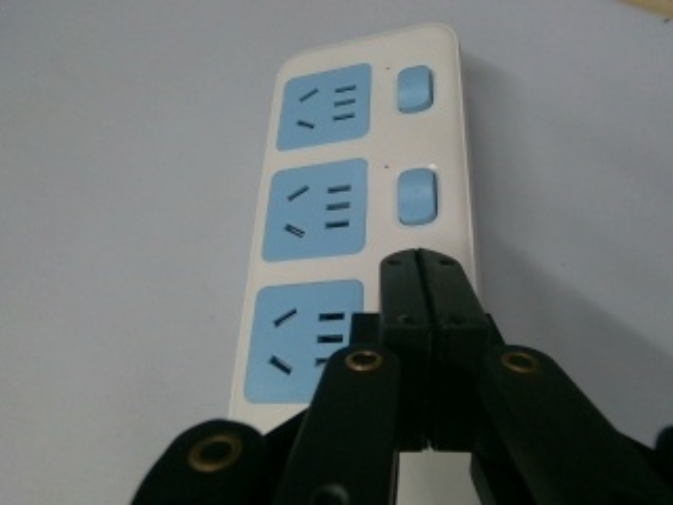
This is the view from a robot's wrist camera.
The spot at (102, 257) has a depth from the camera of 0.214 m.
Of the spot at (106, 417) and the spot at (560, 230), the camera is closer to the spot at (560, 230).
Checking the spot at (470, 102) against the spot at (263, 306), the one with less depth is the spot at (263, 306).
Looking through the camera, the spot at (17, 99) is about 0.297 m away.
